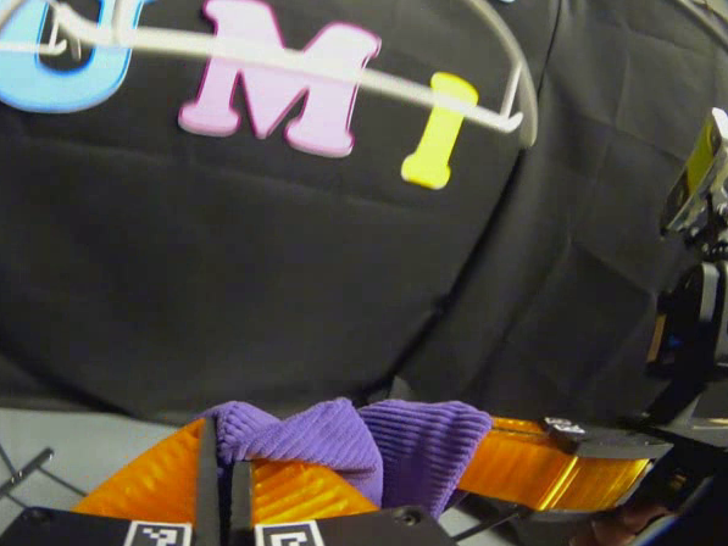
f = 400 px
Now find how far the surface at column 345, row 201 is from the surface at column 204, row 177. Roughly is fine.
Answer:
11 inches
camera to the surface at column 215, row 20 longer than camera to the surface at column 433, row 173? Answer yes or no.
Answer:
No
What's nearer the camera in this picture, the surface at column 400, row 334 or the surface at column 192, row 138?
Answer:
The surface at column 192, row 138
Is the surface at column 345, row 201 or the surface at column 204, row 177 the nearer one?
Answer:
The surface at column 204, row 177
